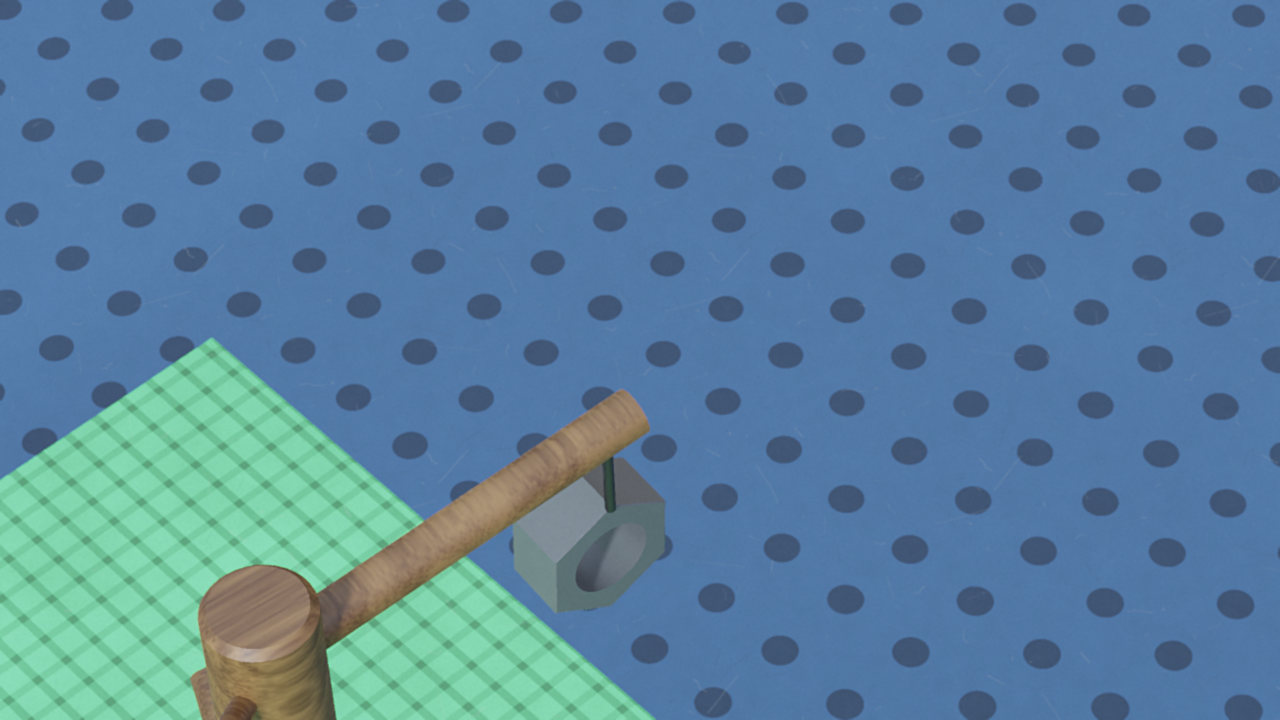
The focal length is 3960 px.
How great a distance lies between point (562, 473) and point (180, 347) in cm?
164.1

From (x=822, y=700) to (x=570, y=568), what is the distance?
1401 mm

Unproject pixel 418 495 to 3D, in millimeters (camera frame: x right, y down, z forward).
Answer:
(-135, 83, 2421)

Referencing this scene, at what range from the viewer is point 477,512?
88.2 centimetres

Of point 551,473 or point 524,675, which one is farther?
point 524,675

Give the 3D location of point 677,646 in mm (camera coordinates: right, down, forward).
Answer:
(22, 169, 2339)

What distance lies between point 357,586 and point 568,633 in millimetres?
1479

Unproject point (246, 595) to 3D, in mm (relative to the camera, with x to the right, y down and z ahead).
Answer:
(-85, 51, 860)

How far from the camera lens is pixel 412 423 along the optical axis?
2459 millimetres

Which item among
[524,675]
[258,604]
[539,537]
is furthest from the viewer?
[524,675]

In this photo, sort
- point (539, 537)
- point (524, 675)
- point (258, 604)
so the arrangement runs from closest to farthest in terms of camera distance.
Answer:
point (258, 604) → point (539, 537) → point (524, 675)

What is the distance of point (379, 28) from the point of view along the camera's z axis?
105.89 inches

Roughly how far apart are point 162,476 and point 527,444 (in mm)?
916

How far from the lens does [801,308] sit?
98.89 inches

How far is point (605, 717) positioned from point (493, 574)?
92.7 centimetres

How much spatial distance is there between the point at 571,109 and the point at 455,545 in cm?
176.6

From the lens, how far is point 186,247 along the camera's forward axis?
256.2cm

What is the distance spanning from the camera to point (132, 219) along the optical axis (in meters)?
2.580

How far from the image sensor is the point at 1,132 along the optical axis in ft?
8.646

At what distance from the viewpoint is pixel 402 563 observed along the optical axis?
87.6 cm

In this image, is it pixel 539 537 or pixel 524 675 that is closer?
pixel 539 537

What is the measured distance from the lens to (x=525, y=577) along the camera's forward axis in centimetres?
93.7
